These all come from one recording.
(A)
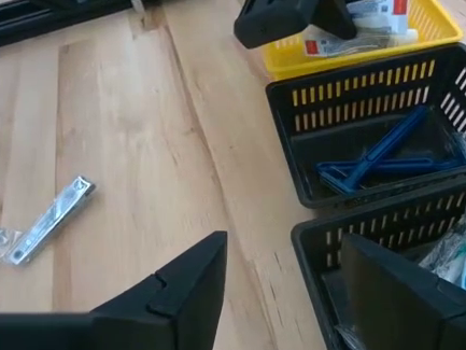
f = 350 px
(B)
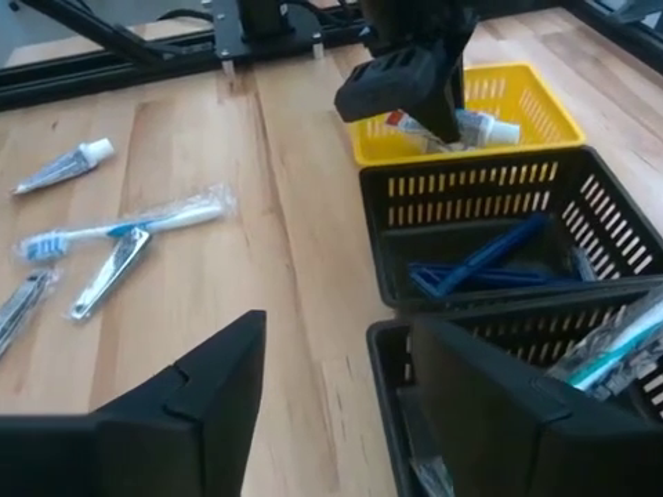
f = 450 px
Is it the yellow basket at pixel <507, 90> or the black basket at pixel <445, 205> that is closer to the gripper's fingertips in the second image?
the black basket
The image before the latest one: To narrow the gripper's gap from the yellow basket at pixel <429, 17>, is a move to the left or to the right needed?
right
